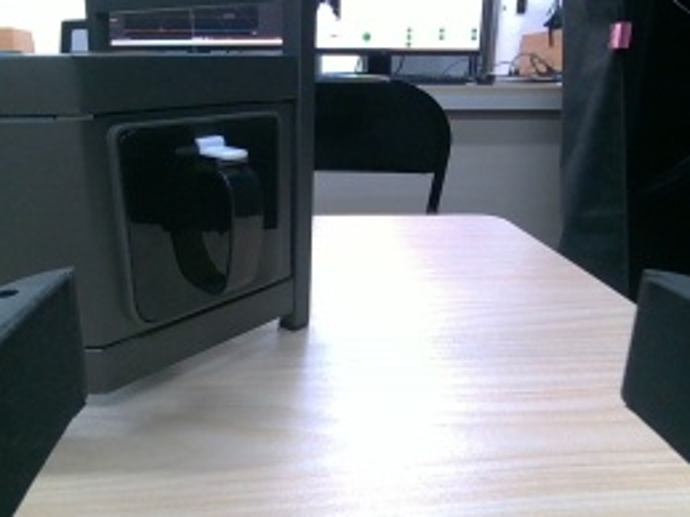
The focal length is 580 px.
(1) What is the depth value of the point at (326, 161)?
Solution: About 105.1 cm.
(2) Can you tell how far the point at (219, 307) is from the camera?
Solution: About 29.1 cm.
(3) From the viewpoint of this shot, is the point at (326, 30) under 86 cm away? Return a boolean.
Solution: False
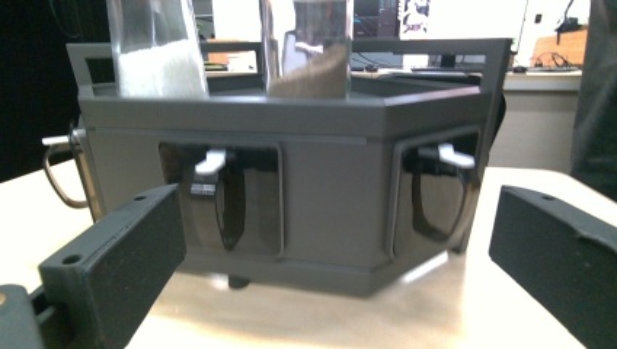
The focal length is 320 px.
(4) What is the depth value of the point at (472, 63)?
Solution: About 171.1 cm.
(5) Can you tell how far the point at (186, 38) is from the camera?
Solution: About 25.2 cm.
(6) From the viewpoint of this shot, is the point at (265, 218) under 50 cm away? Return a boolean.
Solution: True
